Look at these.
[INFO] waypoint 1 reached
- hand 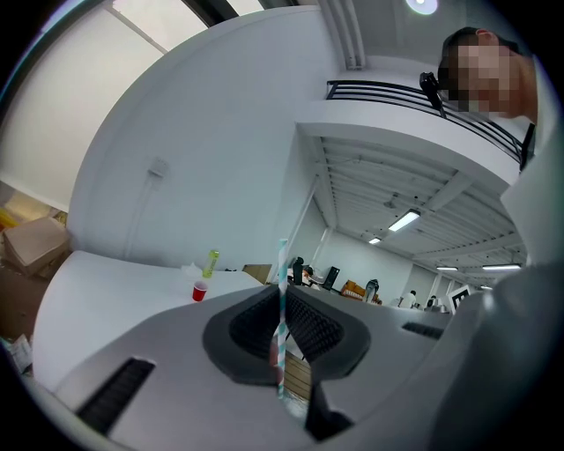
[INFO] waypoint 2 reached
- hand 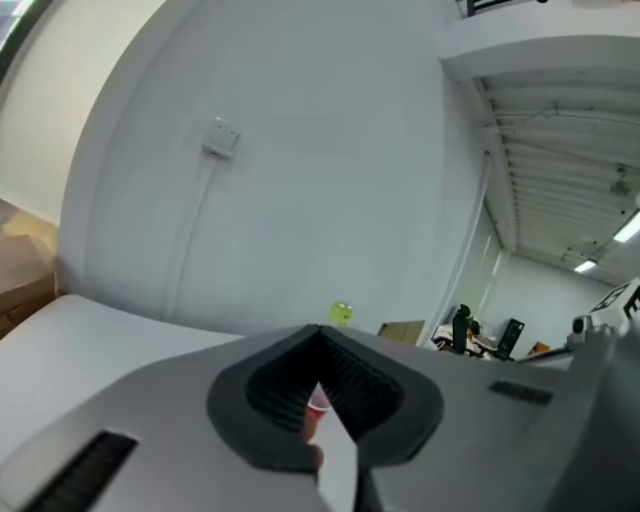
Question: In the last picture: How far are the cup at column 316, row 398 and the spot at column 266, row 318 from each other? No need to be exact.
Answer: 395 mm.

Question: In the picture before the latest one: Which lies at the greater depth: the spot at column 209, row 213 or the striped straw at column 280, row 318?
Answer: The spot at column 209, row 213.

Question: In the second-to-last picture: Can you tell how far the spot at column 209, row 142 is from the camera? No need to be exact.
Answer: 652 mm.

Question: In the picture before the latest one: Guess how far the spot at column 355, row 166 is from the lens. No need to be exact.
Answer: 1810 mm.

